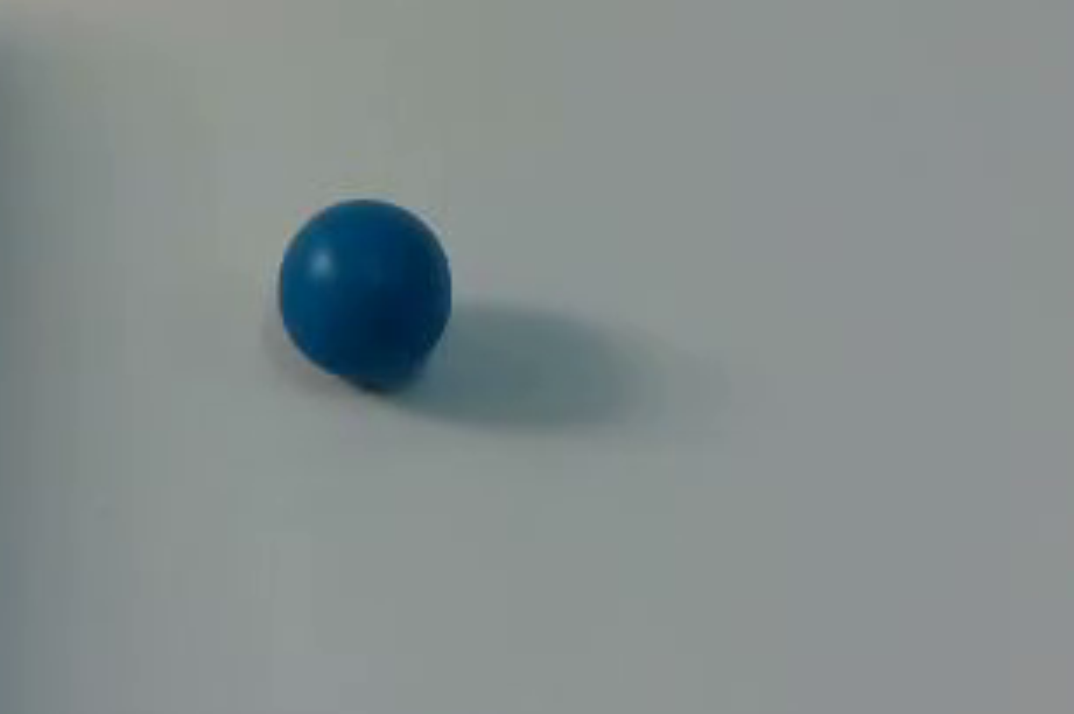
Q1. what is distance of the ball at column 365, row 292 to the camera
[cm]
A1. 50.3

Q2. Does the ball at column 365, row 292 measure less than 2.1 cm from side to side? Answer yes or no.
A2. No.

